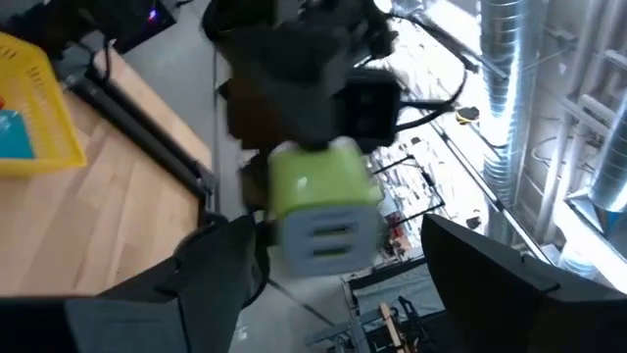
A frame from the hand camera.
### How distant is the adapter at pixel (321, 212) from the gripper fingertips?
1.7 cm.

